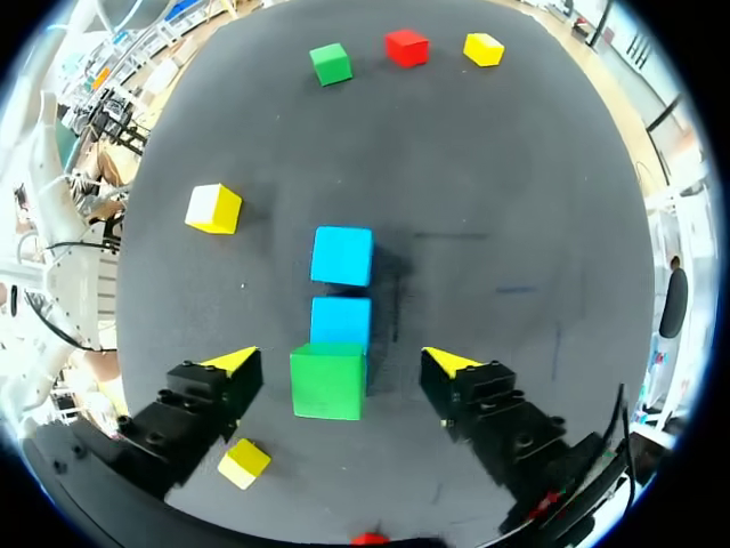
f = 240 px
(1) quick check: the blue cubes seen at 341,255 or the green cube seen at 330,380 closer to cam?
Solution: The green cube.
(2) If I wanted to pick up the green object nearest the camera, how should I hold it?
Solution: Gently, by two opposite sides.
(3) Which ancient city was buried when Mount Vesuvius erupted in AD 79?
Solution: Pompeii was buried by the eruption, along with nearby towns such as Herculaneum.
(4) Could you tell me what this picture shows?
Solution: A wide-angle view looks past two black gripper fingers with yellow tips at green, red, yellow and blue cubes on a dark grey surface, with a cluttered room around it.
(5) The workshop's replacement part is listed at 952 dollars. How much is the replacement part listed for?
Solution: 952 dollars
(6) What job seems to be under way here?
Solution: A gripper seems to be picking up or stacking coloured cubes.
